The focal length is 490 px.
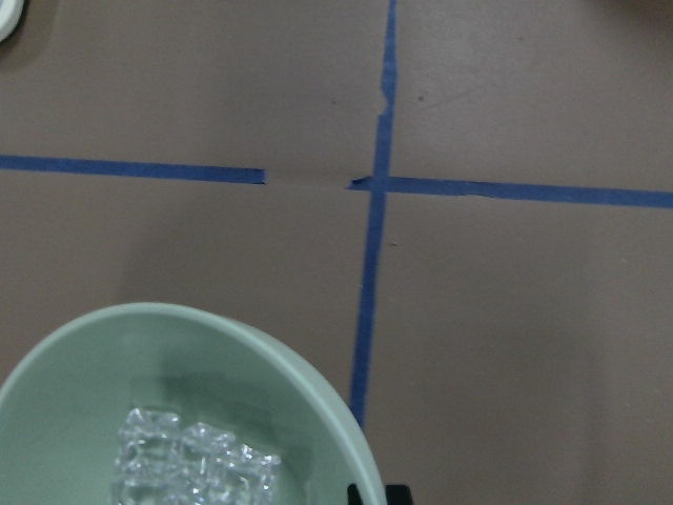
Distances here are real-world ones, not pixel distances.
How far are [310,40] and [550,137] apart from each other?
0.165m

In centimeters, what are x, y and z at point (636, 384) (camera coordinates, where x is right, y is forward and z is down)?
(16.8, 27.2, 7.5)

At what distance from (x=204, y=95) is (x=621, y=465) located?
1.094 ft

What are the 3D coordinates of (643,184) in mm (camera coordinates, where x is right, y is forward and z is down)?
(181, 288, -39)

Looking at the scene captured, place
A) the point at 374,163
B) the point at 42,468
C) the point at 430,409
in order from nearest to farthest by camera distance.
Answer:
the point at 42,468
the point at 430,409
the point at 374,163

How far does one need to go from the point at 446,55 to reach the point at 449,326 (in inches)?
6.75

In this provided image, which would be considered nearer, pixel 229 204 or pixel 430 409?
pixel 430 409

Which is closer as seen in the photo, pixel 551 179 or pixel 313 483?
pixel 313 483

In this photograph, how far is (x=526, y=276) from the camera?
0.938 ft

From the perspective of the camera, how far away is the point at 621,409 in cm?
27.1

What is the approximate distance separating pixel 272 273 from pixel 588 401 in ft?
0.643

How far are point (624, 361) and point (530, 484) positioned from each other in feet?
0.285

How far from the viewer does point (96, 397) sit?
0.192 metres

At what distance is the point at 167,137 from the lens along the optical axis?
318 mm

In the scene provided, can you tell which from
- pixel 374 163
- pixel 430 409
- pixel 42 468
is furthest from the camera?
pixel 374 163

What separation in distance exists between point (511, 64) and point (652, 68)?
0.280ft

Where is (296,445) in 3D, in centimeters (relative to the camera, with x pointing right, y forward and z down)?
(-1.7, 19.6, 7.9)

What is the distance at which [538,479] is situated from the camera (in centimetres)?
26.8

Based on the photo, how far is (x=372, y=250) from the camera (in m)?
0.296

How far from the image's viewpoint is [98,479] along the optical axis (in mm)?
197

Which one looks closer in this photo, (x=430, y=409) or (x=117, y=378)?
(x=117, y=378)

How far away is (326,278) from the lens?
0.296 metres

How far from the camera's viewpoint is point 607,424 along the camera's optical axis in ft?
0.886
